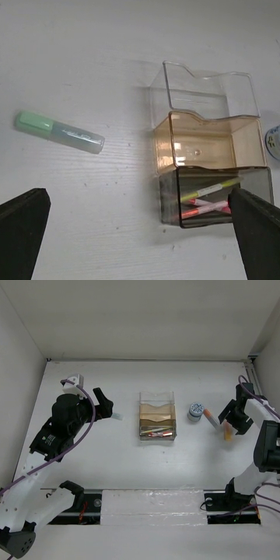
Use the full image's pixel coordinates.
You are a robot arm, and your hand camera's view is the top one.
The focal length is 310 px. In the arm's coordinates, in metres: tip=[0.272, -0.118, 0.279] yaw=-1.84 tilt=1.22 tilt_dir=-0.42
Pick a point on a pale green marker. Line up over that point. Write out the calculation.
Pale green marker: pixel (59, 131)
Going straight down, the gripper lands at: (66, 233)
Error right in the picture: about -0.021 m
Error up in the picture: about 0.130 m
Picture right, in the arm's axes = (cos(yaw), sin(yaw)) = (cos(-1.84), sin(-1.84)) = (-0.266, -0.964)
Picture up, in the arm's axes = (-sin(yaw), cos(yaw)) = (0.964, -0.266)
Move = error right * picture right + error up * picture up = -0.021 * (-0.266, -0.964) + 0.130 * (0.964, -0.266) = (0.131, -0.014) m
Target = tip + move = (0.272, -0.118) + (0.131, -0.014) = (0.403, -0.132) m
Length of the move = sqrt(0.131^2 + (-0.014)^2) = 0.132 m
Lined up before the move (within 0.02 m)? 0.132 >= 0.02, so no
